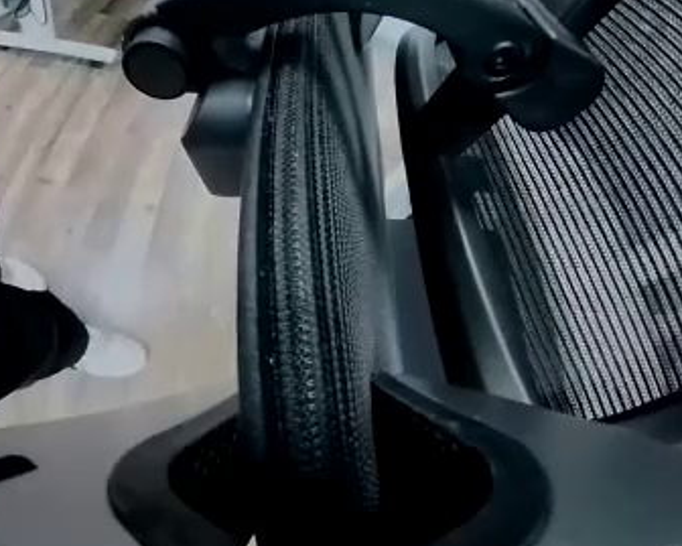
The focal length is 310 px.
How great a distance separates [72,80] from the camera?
72.1cm

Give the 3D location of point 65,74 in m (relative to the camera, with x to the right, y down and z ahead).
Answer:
(-0.991, -0.662, 0.711)

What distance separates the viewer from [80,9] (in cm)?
75.7

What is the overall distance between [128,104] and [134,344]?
31.32 inches

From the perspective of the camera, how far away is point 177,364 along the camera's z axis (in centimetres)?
74.5

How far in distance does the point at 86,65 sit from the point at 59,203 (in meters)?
0.583

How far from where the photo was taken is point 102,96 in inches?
30.55

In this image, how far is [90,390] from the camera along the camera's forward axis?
0.617 meters

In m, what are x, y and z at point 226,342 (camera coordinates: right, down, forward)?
(-0.313, 0.196, 0.824)

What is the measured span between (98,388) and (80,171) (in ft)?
2.017

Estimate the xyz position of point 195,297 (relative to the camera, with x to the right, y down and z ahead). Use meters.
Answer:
(-0.403, 0.077, 0.816)

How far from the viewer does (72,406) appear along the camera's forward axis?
582 mm

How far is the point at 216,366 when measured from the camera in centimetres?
79.0

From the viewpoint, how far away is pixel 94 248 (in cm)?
70.0

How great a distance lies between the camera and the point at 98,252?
70.4 centimetres
